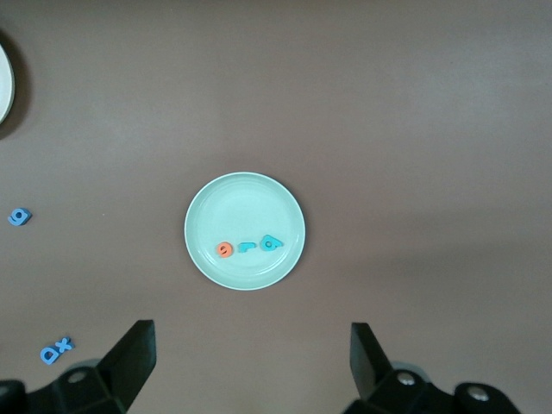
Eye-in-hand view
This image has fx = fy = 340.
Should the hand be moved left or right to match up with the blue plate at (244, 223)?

Left.

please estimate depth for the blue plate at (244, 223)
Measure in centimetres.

About 56 cm.

